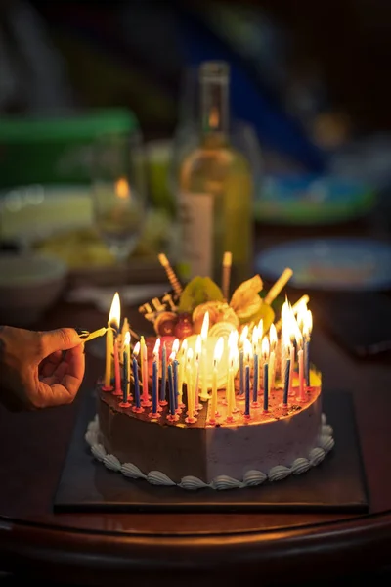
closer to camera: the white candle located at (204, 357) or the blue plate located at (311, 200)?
The nearer one is the white candle.

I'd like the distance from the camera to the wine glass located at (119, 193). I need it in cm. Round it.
About 191 cm.

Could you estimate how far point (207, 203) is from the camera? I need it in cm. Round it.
Somewhere near 185 cm.

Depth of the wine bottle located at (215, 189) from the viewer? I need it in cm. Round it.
195 cm or so.

